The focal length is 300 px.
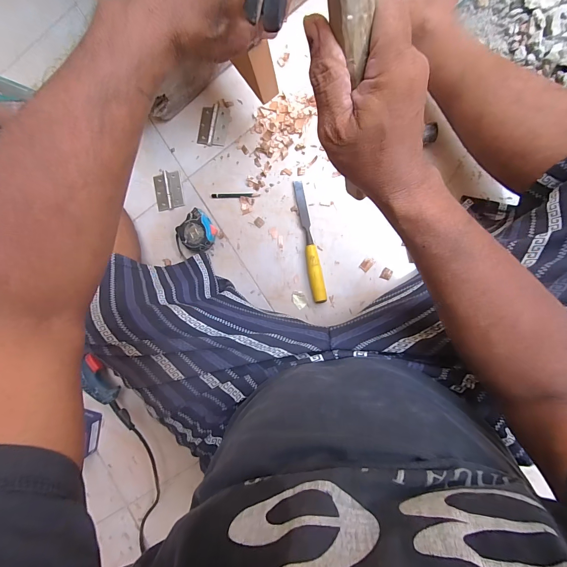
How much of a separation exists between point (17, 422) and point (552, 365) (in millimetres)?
375

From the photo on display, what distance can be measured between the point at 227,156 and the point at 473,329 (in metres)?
0.534

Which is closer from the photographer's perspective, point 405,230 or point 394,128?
point 394,128

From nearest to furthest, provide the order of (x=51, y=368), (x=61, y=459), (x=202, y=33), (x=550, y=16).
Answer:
1. (x=61, y=459)
2. (x=51, y=368)
3. (x=202, y=33)
4. (x=550, y=16)

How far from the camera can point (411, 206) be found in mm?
241

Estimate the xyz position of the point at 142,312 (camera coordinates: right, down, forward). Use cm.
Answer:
(-21.5, 4.4, 45.6)

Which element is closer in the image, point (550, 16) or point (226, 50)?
point (226, 50)

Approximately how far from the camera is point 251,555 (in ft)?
0.619

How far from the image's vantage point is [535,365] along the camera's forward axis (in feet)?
0.798

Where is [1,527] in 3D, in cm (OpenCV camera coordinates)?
(-13.9, 12.1, 14.8)

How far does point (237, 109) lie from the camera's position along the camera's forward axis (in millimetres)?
601

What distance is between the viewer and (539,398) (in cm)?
24.3

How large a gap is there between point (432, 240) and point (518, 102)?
0.292 metres

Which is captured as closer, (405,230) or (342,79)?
(342,79)

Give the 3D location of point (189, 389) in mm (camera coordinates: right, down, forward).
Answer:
(-138, 155, 436)

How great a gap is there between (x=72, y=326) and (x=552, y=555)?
0.334m

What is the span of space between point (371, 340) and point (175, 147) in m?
0.545

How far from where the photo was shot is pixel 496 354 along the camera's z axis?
0.257 metres

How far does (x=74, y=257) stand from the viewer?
0.707ft

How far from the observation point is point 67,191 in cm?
20.2

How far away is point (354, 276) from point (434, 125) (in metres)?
0.288

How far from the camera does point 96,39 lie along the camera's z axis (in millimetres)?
207

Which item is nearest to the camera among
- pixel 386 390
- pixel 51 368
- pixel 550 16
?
pixel 51 368
